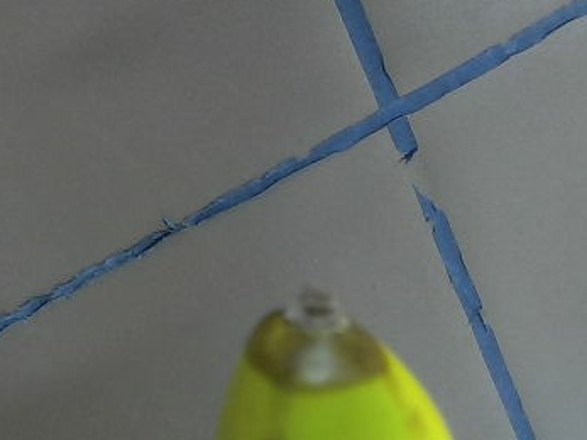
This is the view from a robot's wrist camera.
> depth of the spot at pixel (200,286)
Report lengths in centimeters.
36.1 cm
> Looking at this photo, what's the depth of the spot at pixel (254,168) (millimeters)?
343 mm
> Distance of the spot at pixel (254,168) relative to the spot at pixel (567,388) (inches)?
9.4 in
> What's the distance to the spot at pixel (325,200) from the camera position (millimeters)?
360 mm
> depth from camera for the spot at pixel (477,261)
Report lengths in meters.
0.399 m
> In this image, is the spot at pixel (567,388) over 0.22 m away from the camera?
yes
